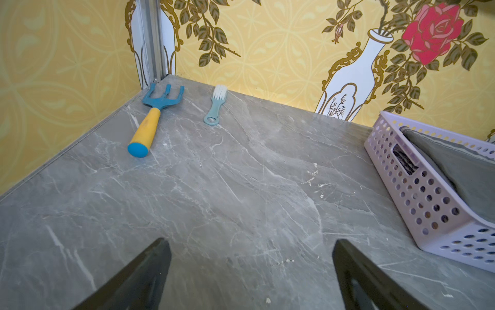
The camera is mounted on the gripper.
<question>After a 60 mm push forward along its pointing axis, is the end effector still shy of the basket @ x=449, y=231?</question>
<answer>yes</answer>
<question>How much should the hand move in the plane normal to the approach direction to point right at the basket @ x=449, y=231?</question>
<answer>237 mm right; 84 mm down</answer>
